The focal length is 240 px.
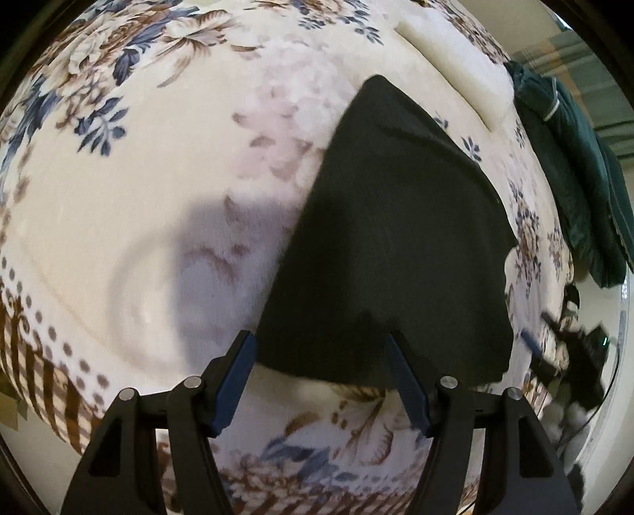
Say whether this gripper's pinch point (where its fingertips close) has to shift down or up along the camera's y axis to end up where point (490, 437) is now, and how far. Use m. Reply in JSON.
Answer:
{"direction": "down", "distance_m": 0.026}

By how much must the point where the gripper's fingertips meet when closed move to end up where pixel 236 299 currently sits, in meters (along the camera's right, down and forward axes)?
(-0.056, -0.015, 0.021)

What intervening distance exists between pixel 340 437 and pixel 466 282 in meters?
0.202

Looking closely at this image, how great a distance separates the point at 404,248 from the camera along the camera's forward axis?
7.68 inches

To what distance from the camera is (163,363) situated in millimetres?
127

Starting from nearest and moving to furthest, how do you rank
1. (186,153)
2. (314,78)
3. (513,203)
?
(186,153) → (314,78) → (513,203)

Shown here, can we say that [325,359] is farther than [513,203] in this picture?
No

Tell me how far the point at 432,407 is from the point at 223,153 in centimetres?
18.4

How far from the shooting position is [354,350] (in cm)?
17.2

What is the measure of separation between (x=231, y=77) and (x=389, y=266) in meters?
0.209

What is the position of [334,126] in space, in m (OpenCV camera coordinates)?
(0.010, -0.124, 0.184)

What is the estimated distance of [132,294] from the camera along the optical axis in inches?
4.76

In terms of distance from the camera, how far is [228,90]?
14.6 cm

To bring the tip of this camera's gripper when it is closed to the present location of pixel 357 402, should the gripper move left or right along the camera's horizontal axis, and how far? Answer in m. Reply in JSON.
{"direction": "right", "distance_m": 0.031}

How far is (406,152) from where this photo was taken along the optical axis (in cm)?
20.0

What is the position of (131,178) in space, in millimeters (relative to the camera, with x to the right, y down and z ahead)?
(-131, -63, 120)

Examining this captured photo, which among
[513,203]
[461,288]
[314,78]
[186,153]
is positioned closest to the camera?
[186,153]

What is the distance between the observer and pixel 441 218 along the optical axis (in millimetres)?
216

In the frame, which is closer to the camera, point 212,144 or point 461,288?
point 212,144

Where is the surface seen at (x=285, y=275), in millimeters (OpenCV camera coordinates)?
(-24, 4, 161)

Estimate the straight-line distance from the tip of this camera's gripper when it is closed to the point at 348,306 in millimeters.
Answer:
47

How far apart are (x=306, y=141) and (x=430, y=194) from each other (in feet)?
0.412

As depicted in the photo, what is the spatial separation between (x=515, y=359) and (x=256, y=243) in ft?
1.570

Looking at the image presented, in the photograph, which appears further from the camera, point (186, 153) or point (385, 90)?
point (385, 90)

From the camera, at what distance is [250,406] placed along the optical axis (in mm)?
155

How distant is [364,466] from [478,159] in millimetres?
430

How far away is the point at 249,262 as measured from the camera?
0.510ft
